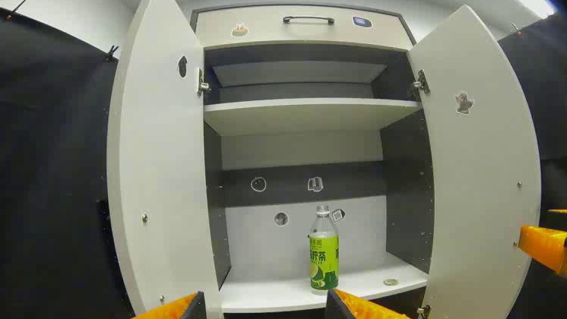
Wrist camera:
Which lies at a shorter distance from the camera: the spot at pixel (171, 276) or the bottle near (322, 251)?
The spot at pixel (171, 276)

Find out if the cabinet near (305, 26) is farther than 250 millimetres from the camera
Yes

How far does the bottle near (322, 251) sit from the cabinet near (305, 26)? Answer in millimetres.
548 millimetres

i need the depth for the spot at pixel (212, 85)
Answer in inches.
21.6 inches

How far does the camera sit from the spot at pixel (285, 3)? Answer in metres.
0.486 metres

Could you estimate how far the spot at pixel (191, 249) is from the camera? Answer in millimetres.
296 millimetres

